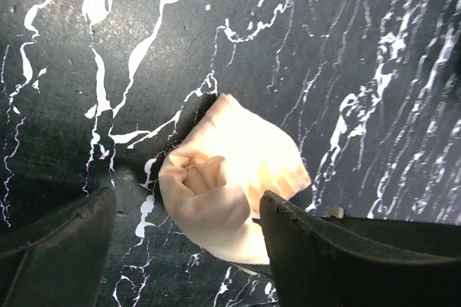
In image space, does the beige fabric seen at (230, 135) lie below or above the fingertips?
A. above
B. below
A. above
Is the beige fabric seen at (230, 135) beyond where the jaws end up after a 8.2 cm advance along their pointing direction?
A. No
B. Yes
A. No
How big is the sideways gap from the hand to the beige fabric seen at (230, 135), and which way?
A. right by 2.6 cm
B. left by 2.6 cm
A. right by 2.6 cm
